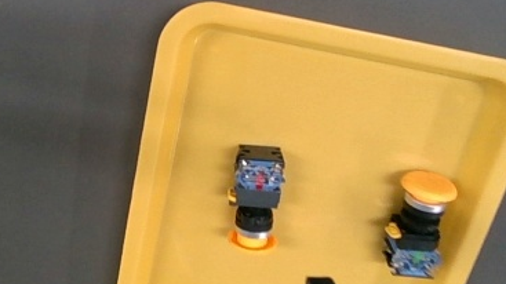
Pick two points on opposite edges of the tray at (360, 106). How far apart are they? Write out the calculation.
True span ≈ 26.3 cm
Opposite edges: (135, 183), (478, 251)
Apparent span = √((478 − 135)² + (251 − 183)²) = 350 px
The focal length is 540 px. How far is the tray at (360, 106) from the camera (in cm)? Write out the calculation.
Distance from the camera = focal length × true span / apparent span = 540 × 26.3 / 350 = 40.6 cm
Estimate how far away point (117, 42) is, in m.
0.402
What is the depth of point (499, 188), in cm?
37.9
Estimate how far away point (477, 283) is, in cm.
43.9
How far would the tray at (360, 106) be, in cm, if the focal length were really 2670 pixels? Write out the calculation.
Distance from the camera = focal length × true span / apparent span = 2670 × 26.3 / 350 = 200.6 cm
